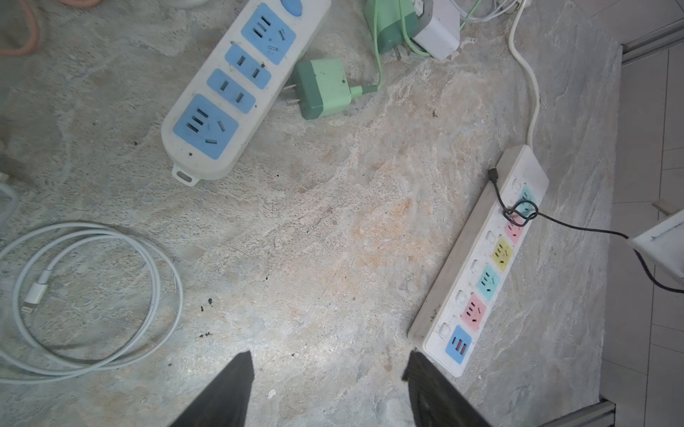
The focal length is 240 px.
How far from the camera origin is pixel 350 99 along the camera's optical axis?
22.4 centimetres

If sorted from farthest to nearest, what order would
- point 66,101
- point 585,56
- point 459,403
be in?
point 585,56 > point 66,101 > point 459,403

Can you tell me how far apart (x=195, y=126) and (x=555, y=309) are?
58.1 centimetres

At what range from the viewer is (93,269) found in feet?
0.57

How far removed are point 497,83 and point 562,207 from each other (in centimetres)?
24.4

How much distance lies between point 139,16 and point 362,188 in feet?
0.74

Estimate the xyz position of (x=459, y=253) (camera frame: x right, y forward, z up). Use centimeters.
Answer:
(16.2, 30.6, -3.6)

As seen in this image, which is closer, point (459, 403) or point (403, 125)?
point (459, 403)

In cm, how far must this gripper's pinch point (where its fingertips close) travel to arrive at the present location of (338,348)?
17.2

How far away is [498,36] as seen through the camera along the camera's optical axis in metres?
0.34

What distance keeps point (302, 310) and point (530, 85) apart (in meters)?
0.47

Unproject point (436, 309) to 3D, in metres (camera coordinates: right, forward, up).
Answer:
(0.122, 0.279, -0.094)

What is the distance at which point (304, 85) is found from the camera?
21.0 cm

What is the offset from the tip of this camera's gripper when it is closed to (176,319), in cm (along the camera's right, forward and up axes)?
(-12.0, 8.9, -1.8)

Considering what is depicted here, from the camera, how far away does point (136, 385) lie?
0.18 m

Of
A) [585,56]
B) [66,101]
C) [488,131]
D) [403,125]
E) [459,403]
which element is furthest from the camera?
[585,56]

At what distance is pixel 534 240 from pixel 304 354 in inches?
15.68

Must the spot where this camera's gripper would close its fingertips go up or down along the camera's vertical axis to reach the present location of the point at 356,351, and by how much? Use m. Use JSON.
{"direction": "down", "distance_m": 0.080}

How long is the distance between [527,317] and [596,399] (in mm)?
307

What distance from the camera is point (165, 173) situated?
7.45 inches

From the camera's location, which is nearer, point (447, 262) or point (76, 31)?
point (76, 31)

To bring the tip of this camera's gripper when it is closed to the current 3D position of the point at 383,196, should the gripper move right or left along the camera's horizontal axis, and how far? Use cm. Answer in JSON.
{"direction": "right", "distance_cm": 5.8}

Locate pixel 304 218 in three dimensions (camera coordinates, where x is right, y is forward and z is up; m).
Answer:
(-0.028, 0.235, 0.004)

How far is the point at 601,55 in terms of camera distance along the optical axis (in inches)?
18.46

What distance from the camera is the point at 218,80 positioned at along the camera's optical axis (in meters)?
0.18

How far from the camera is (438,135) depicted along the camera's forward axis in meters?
0.30
